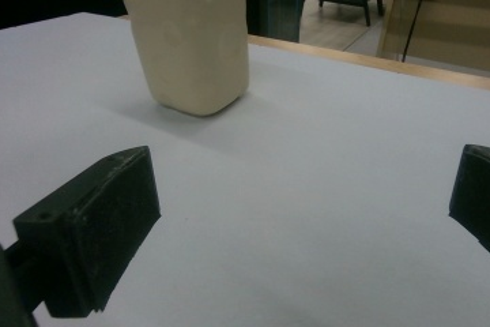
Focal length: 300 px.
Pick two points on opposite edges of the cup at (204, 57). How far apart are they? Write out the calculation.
Actual span ≈ 9.7 cm
Opposite edges: (139, 57), (248, 57)
Span in the image = 248 - 139 = 109 px
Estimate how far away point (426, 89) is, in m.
0.334
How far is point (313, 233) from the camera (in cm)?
17.9
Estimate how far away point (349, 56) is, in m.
0.474
